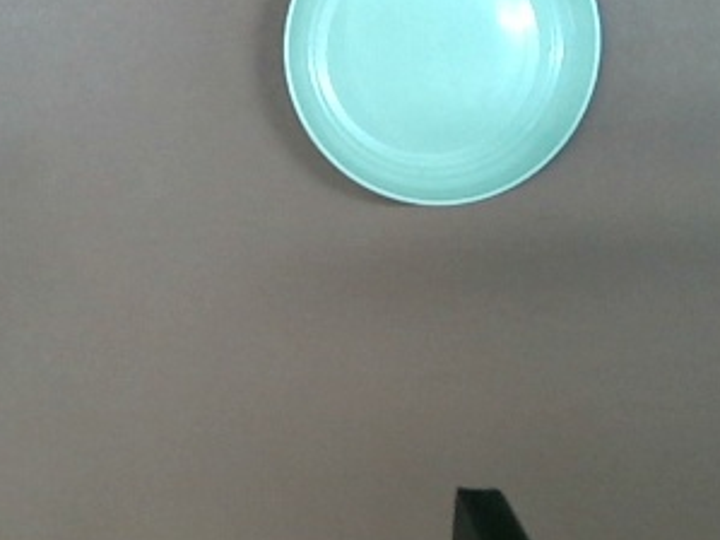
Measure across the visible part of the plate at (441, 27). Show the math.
Actual size ≈ 19.9 cm
Edges: (285, 44), (600, 44)
Apparent size = 600 − 285 = 315 px
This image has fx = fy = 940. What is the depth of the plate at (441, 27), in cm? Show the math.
Distance from the camera = focal length × actual size / apparent size = 940 × 19.9 / 315 = 59.4 cm
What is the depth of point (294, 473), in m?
0.645
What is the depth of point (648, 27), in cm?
60.7
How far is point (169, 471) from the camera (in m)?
0.645
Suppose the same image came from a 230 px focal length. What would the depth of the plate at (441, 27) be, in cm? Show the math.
Distance from the camera = focal length × actual size / apparent size = 230 × 19.9 / 315 = 14.5 cm
